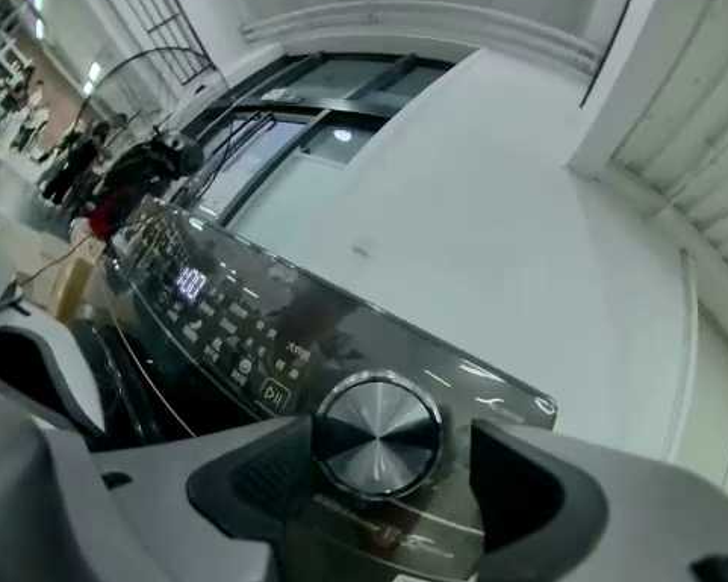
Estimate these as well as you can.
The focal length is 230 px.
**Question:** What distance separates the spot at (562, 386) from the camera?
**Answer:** 67.2 centimeters

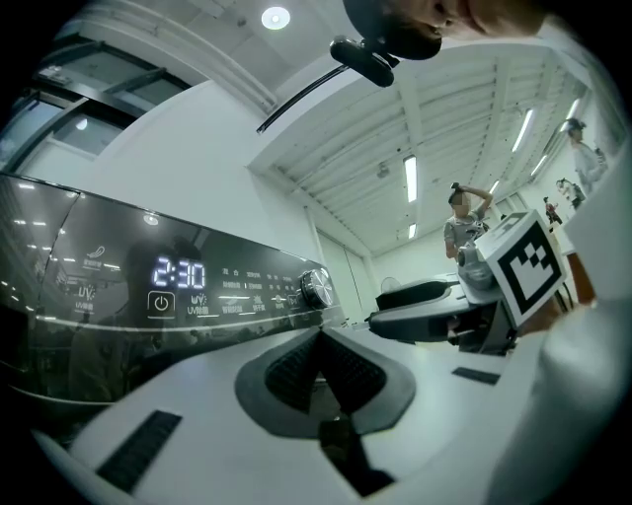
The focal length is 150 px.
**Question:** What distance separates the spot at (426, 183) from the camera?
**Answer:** 270.2 centimeters

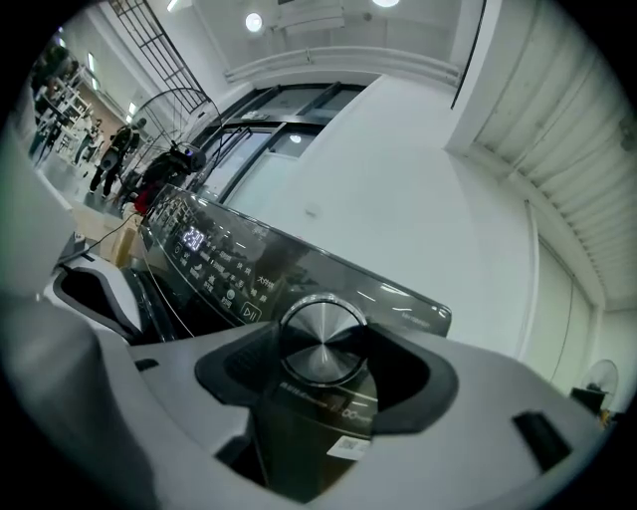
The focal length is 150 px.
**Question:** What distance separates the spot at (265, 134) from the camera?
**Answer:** 194.6 centimeters

